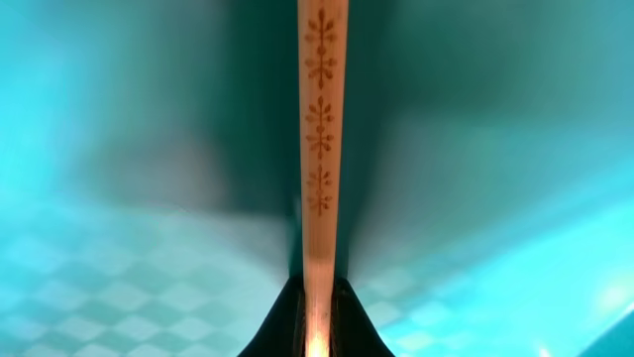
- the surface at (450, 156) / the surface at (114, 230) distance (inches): 3.2
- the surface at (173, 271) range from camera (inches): 3.4
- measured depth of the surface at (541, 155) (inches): 2.8
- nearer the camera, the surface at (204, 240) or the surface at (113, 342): surface at (204, 240)
